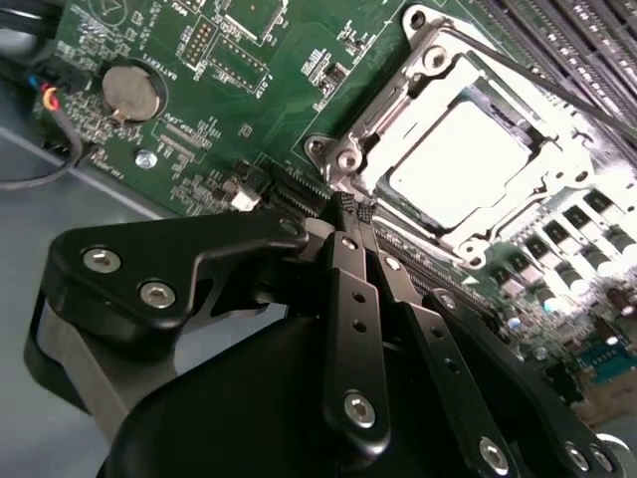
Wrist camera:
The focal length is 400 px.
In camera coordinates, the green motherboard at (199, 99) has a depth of 15 centimetres.
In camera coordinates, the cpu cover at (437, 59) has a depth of 13 centimetres.
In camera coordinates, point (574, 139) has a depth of 15 centimetres.
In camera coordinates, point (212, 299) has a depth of 10 centimetres.
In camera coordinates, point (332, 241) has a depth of 12 centimetres.
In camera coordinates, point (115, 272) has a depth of 7 centimetres.
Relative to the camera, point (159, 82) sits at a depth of 14 centimetres.
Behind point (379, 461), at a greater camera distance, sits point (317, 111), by 8 centimetres.
